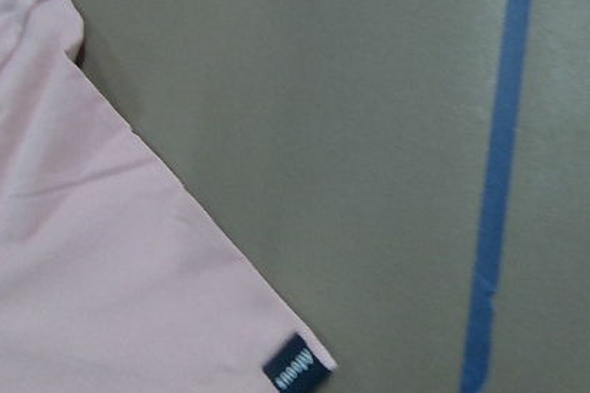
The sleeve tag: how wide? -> 0.020 m
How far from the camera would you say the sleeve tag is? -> 0.255 m
